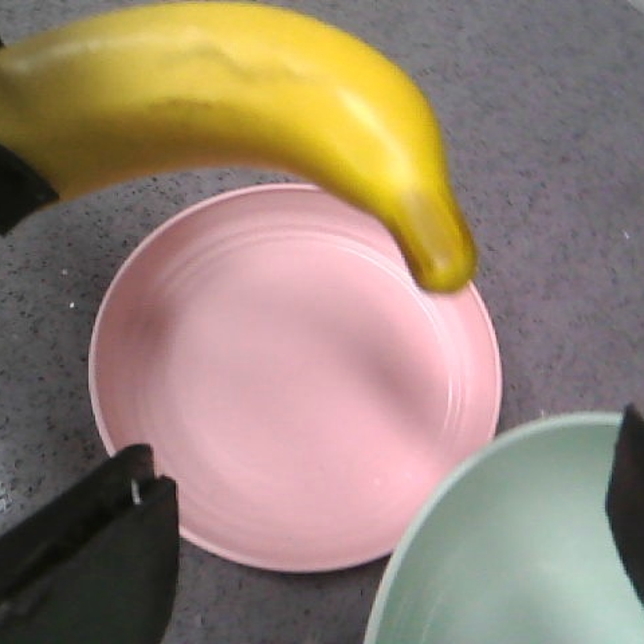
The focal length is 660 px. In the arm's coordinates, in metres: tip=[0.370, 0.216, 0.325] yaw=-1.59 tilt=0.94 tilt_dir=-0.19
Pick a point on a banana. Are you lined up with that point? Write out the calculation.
Banana: pixel (116, 97)
Spot straight below the gripper: (285, 628)
Gap right in the image ≈ -0.067 m
Gap up in the image ≈ 0.103 m
Image right, in the arm's axes = (cos(yaw), sin(yaw)) = (cos(-1.59), sin(-1.59)) = (-0.019, -1.000)
Image up, in the arm's axes = (-sin(yaw), cos(yaw)) = (1.000, -0.019)
Move = gap right × image right + gap up × image up = -0.067 × (-0.019, -1.000) + 0.103 × (1.000, -0.019) = (0.104, 0.065) m
New position = tip + move = (0.370, 0.216) + (0.104, 0.065) = (0.474, 0.281) m
Length of the move = √(0.104² + 0.065²) = 0.123 m
Lined up (within 0.02 m)? 0.123 ≥ 0.02, so no
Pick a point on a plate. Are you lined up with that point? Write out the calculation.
Plate: pixel (306, 392)
Spot straight below the gripper: (285, 628)
Gap right in the image ≈ 0.003 m
Gap up in the image ≈ 0.106 m
Image right, in the arm's axes = (cos(yaw), sin(yaw)) = (cos(-1.59), sin(-1.59)) = (-0.019, -1.000)
Image up, in the arm's axes = (-sin(yaw), cos(yaw)) = (1.000, -0.019)
Move = gap right × image right + gap up × image up = 0.003 × (-0.019, -1.000) + 0.106 × (1.000, -0.019) = (0.106, -0.005) m
New position = tip + move = (0.370, 0.216) + (0.106, -0.005) = (0.476, 0.211) m
Length of the move = √(0.106² + (-0.005)²) = 0.106 m
Lined up (within 0.02 m)? 0.106 ≥ 0.02, so no
